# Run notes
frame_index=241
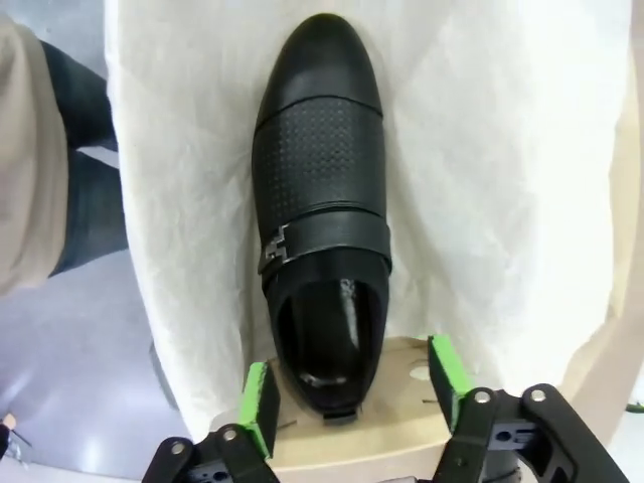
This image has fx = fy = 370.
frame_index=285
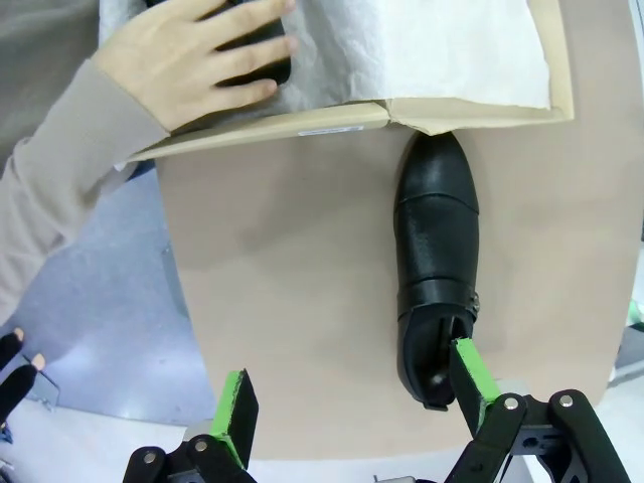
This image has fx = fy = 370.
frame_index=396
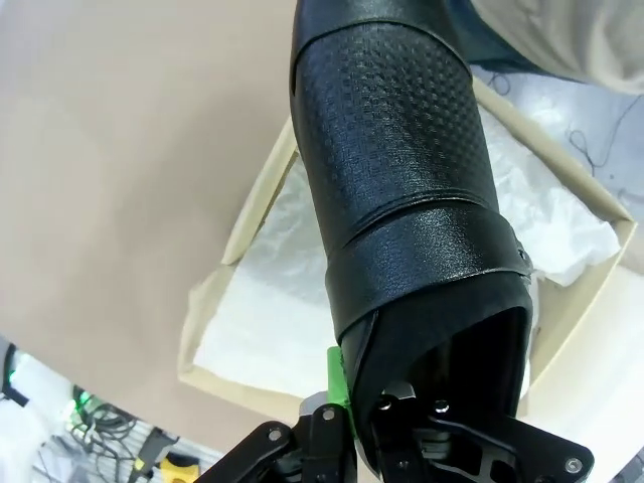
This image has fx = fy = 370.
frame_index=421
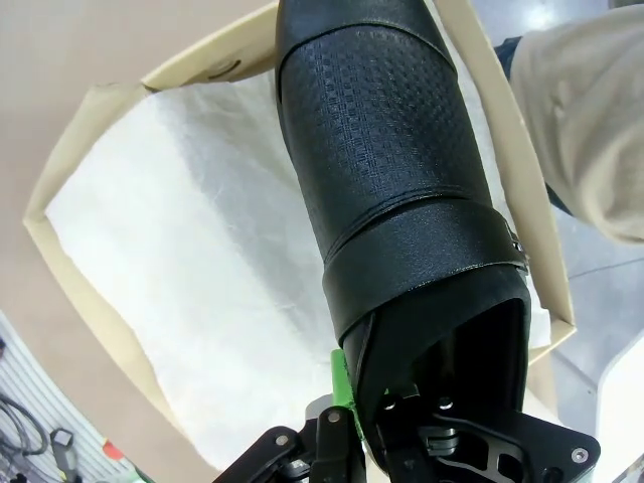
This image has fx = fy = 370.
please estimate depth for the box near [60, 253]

0.291 meters

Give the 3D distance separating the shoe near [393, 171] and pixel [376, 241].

0.021 meters

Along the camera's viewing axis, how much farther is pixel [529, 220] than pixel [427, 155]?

0.155 meters

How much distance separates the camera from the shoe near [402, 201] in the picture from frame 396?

0.099 meters

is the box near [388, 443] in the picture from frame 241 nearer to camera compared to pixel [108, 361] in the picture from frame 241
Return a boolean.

true

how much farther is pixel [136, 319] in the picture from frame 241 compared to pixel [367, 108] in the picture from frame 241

1.057 meters

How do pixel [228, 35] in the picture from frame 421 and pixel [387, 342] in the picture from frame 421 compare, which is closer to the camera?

pixel [387, 342] in the picture from frame 421

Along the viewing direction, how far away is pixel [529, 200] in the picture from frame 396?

0.274 meters

